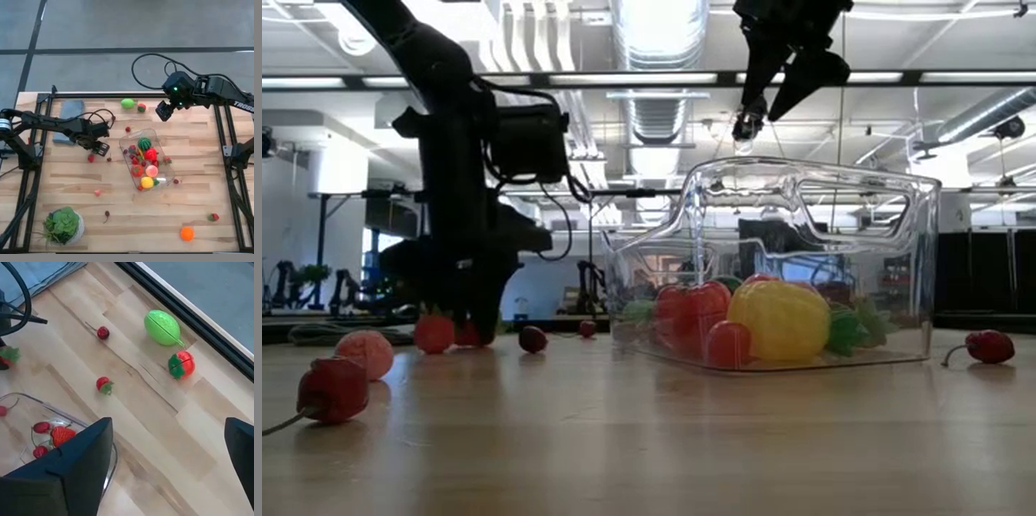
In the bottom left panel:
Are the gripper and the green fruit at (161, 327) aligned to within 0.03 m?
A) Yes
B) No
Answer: A
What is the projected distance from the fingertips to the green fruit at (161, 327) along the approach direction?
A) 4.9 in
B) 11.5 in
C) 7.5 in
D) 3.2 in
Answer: B
